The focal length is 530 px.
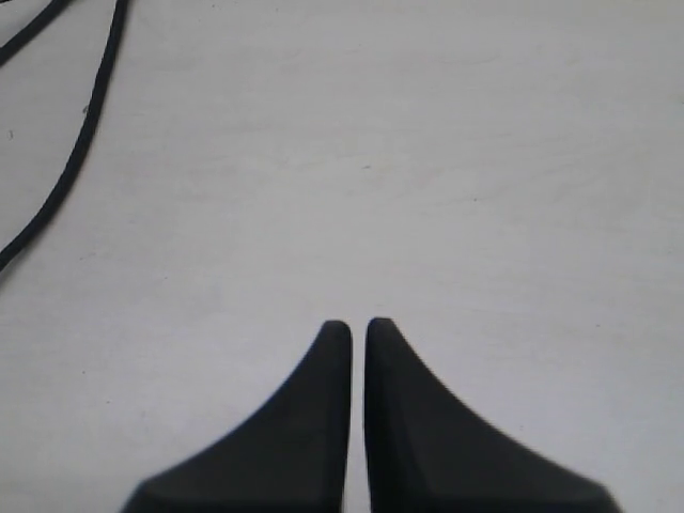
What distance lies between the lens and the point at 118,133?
305 millimetres

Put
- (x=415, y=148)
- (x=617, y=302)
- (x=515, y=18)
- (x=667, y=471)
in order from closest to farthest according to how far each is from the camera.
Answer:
1. (x=667, y=471)
2. (x=617, y=302)
3. (x=415, y=148)
4. (x=515, y=18)

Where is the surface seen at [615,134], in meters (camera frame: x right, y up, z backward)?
(0.147, 0.055, -0.285)

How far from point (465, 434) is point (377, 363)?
0.026m

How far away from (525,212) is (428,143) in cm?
6.4

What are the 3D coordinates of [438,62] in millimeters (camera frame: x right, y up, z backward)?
(58, 103, -316)

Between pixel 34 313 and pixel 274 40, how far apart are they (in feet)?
0.677

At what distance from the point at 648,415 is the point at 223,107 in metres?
0.262

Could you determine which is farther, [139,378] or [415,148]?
[415,148]

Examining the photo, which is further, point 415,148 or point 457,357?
point 415,148

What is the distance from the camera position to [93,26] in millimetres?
345

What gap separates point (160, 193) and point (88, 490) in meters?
0.143

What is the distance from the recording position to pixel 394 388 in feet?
0.278

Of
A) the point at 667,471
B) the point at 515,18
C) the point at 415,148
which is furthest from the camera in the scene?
the point at 515,18

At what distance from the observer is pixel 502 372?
0.761ft

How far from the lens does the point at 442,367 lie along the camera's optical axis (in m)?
0.234

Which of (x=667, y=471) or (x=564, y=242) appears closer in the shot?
(x=667, y=471)

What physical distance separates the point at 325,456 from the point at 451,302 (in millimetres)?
193

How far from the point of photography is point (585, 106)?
0.966 ft

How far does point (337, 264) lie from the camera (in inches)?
10.24

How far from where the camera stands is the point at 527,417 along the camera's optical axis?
223 millimetres

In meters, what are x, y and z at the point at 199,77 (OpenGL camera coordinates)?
(-0.086, 0.096, -0.321)

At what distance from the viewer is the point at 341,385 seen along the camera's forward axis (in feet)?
0.282
